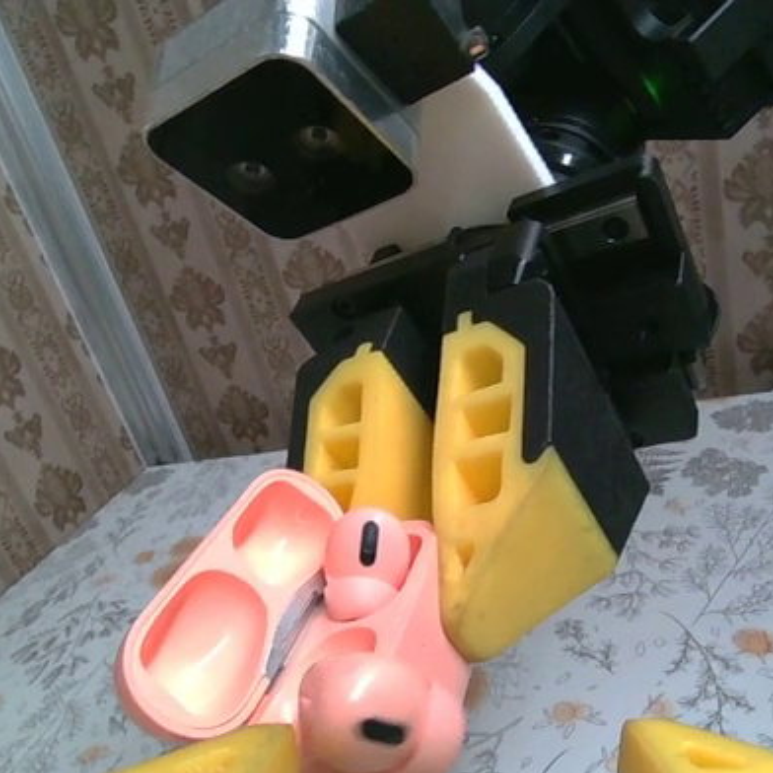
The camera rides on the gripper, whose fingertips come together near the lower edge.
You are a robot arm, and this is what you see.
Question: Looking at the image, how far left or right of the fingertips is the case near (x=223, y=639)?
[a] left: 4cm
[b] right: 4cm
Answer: [a] left: 4cm

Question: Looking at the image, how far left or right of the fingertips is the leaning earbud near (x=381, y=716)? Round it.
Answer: left: 1cm

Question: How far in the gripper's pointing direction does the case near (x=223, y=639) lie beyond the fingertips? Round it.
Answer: 3cm

